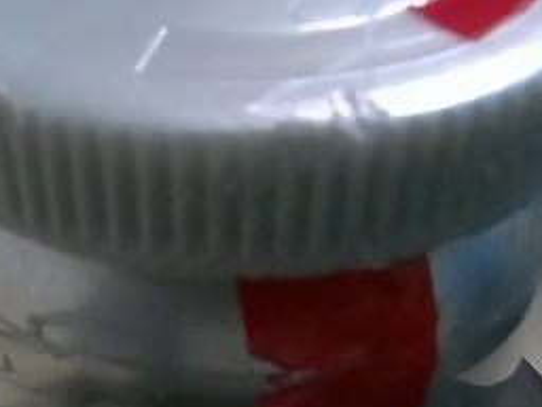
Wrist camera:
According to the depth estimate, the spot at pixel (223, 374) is 60 millimetres from the camera.
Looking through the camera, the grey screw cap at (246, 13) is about 59 millimetres away.
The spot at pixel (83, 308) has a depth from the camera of 59 millimetres.
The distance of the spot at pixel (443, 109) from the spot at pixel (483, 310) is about 19 millimetres.
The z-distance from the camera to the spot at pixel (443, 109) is 52 millimetres.
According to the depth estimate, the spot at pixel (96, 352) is 61 millimetres from the camera.
